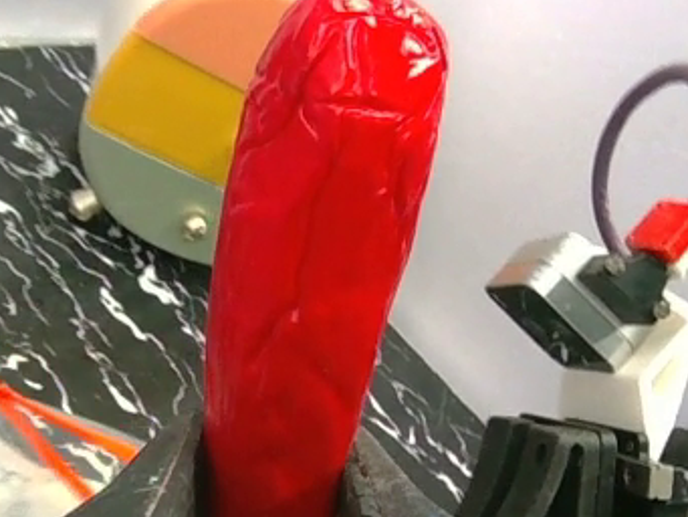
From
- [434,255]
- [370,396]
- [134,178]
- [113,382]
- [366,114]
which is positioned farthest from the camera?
[434,255]

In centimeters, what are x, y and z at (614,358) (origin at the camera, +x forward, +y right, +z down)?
(26.2, 7.9, 3.0)

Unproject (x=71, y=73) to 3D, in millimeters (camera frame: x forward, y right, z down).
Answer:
(844, -264, -178)

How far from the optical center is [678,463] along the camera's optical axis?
0.828ft

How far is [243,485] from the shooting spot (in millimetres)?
127

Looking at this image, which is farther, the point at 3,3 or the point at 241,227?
the point at 3,3

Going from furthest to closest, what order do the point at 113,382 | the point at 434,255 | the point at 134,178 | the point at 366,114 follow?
1. the point at 434,255
2. the point at 134,178
3. the point at 113,382
4. the point at 366,114

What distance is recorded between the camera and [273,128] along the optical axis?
117 millimetres

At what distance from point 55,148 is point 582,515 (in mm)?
616

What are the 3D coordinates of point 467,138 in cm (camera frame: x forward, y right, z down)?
(84.6, 11.4, -11.1)

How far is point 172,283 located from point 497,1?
0.383 m

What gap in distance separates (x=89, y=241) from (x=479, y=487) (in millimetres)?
484

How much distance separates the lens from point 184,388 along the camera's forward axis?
634 mm

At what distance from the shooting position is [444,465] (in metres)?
0.760

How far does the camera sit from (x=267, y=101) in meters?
0.119

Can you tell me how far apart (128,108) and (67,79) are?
24.4cm

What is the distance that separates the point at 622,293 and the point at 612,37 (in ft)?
1.848

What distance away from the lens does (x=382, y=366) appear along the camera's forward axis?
2.660 ft

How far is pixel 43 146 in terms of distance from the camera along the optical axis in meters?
0.737

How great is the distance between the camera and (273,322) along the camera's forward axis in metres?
0.121

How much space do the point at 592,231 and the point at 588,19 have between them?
0.181 meters

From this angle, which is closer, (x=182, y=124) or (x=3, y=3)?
(x=182, y=124)
